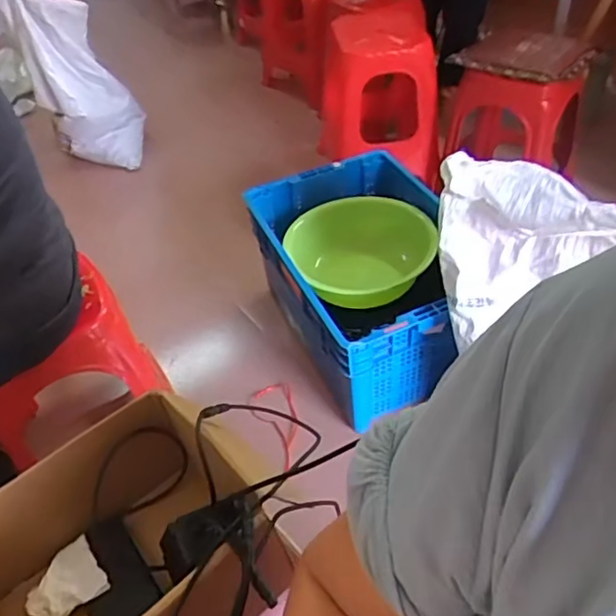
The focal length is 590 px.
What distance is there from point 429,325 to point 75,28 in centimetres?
154.4

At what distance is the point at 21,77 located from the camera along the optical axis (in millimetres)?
2483

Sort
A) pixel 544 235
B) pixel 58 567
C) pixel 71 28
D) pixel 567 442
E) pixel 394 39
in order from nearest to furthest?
pixel 567 442 < pixel 58 567 < pixel 544 235 < pixel 394 39 < pixel 71 28

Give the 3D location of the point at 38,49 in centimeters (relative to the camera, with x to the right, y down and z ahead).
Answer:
(-86.3, -82.6, 190.3)

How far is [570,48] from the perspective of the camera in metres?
1.599

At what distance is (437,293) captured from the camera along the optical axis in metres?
1.310

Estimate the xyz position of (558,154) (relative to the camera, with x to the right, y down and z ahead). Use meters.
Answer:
(0.707, -0.433, 1.681)

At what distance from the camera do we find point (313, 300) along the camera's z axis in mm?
1185

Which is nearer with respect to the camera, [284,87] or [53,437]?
[53,437]

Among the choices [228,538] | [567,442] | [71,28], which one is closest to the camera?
[567,442]

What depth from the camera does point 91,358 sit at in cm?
101.9

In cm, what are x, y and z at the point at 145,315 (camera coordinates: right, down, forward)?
(-58.7, 2.7, 214.4)

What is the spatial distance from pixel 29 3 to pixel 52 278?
1.316 metres

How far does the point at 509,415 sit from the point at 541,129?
1519 millimetres

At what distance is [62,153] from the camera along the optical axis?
211.0 cm

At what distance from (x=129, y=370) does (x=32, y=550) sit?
425 millimetres

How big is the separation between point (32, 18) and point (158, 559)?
1770mm

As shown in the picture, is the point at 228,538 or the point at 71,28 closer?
the point at 228,538

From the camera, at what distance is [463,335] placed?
41.00 inches

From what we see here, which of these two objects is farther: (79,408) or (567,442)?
(79,408)

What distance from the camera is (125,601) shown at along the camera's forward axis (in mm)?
628

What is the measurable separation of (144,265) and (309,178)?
0.907 metres

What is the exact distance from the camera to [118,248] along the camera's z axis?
83.34 inches
